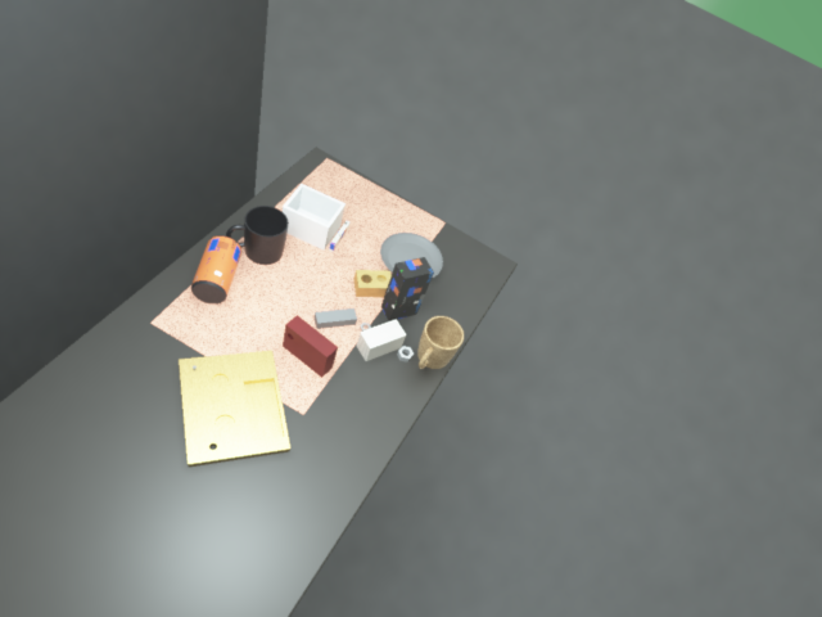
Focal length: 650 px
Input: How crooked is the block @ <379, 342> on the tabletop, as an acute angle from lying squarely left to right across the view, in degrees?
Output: 32°
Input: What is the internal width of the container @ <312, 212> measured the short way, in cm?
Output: 7.2 cm
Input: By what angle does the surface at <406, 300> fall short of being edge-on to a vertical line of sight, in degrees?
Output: 0°
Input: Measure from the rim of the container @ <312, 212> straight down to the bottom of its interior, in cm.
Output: 6.4 cm
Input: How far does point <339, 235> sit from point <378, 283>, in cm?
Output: 14.8 cm
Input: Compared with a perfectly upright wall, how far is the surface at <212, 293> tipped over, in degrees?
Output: 1°
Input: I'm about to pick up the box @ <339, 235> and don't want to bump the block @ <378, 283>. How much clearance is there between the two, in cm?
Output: 8.0 cm
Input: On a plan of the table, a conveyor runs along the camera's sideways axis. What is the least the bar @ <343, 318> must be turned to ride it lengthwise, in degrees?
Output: 17°
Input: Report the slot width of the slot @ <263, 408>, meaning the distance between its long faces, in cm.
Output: 5.3 cm
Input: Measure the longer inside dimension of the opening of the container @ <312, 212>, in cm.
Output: 9.3 cm
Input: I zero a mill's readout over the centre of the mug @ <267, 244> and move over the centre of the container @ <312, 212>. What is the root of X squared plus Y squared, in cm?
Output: 12.3 cm
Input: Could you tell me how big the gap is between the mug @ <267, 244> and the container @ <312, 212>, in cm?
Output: 2.8 cm
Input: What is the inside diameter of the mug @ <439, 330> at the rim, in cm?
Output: 6.9 cm
